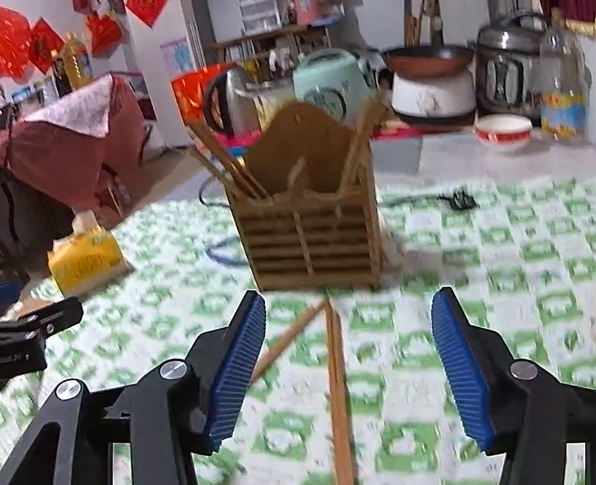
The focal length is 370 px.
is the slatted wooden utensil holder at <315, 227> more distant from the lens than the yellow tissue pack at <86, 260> no
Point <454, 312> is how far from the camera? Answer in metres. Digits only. 0.096
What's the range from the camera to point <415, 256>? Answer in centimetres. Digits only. 41.9
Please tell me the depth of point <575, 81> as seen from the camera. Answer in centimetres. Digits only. 56.8
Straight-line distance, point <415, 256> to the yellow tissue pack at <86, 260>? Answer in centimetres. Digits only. 45.5
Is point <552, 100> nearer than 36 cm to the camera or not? no
